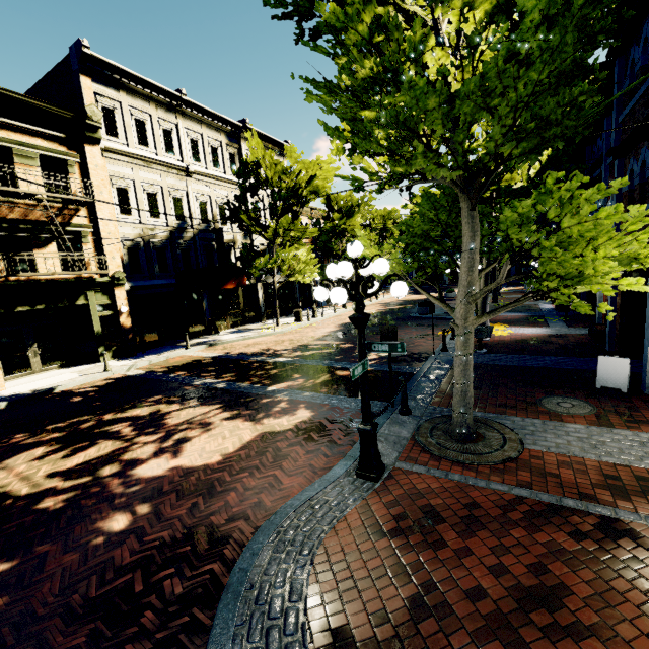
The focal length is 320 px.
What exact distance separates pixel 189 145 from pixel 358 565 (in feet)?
75.8

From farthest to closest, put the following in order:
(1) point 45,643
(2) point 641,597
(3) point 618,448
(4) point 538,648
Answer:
(3) point 618,448, (1) point 45,643, (2) point 641,597, (4) point 538,648

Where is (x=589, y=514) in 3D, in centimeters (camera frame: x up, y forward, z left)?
(-242, 413, -337)

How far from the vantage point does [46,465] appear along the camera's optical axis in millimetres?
6715

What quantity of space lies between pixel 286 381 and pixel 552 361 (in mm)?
8339

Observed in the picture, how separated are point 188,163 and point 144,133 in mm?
2666

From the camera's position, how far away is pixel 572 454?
5316 millimetres

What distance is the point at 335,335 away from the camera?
18031 mm

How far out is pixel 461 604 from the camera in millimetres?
3172

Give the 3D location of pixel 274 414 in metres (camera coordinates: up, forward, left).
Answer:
(-2.28, 8.23, 1.27)

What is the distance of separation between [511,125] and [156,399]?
35.8 feet

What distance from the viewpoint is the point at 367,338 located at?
16.5 metres

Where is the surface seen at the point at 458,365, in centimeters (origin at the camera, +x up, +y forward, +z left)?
(-75, 589, -244)

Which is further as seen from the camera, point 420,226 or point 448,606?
point 420,226

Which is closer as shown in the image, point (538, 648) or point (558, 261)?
point (538, 648)

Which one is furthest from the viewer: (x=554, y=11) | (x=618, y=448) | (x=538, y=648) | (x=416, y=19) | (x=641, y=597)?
(x=618, y=448)

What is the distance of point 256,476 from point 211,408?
3812mm

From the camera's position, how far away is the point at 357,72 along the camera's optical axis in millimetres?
4211

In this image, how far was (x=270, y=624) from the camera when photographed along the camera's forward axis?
3.22 m

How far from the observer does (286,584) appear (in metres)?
3.62

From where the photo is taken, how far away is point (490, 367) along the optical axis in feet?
32.9

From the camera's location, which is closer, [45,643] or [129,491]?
[45,643]

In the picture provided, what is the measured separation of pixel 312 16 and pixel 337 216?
21.7m
